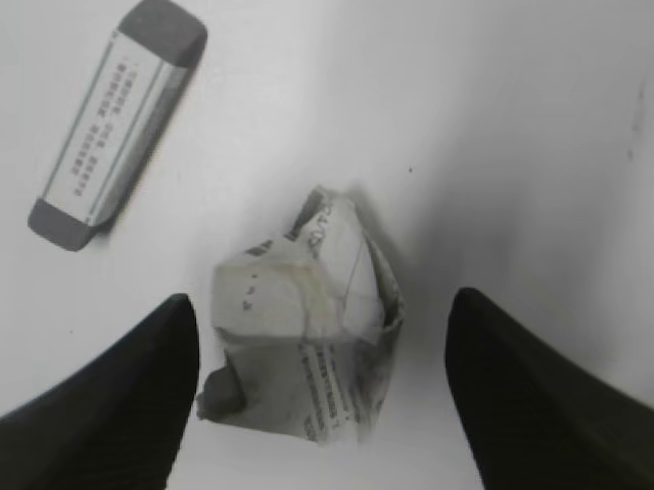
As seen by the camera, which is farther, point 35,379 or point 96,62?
point 35,379

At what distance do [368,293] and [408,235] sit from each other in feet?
0.080

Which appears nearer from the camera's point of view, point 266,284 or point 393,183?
point 266,284

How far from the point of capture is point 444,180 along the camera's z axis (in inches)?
4.91

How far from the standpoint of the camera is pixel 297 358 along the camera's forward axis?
116mm

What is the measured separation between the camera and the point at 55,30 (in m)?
0.119

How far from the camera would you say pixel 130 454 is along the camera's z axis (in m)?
0.083

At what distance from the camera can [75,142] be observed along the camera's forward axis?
0.116 meters

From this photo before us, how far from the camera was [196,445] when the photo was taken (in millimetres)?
149

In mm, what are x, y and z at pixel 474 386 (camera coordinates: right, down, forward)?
(30, 33, 104)

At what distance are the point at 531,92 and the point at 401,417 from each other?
93mm

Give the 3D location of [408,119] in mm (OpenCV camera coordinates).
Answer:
(19, -26, 121)

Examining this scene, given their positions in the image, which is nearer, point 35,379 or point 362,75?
point 362,75

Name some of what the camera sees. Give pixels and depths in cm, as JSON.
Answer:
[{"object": "waste paper", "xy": [308, 338], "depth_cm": 10.5}]

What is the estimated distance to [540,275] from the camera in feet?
0.427

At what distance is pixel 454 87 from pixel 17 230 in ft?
0.385

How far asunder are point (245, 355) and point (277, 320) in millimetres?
17

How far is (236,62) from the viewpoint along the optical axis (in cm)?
12.0
